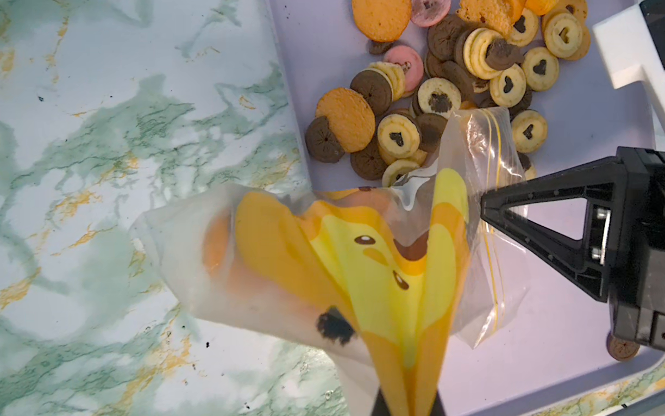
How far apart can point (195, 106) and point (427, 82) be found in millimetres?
163

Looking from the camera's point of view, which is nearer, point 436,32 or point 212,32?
point 436,32

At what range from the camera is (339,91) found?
0.247 metres

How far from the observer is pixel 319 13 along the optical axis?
25.0 cm

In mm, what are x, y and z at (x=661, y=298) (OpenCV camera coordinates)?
(137, 36, 135)

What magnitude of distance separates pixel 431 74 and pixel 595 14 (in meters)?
0.141

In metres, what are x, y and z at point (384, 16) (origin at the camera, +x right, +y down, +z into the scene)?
(0.036, -0.123, 0.236)

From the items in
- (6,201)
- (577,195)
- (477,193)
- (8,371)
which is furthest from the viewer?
(8,371)

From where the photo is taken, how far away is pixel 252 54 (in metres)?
0.261

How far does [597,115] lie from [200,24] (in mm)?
304

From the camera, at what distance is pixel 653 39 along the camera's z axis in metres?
0.130

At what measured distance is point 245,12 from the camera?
25.5 centimetres

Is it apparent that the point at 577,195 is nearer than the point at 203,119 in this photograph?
Yes

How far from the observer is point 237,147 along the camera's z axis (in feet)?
0.903

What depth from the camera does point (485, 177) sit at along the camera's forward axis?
21.2 cm

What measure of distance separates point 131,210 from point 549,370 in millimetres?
348

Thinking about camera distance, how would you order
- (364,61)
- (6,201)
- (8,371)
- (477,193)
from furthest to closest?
(8,371) → (6,201) → (364,61) → (477,193)

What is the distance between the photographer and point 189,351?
0.305 m

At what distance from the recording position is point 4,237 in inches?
11.64

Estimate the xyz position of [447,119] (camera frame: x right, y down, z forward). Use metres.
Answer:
(0.079, -0.056, 0.234)

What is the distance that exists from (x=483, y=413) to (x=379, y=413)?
285 millimetres

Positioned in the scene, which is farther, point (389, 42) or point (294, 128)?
point (294, 128)

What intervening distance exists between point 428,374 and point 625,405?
1.190ft
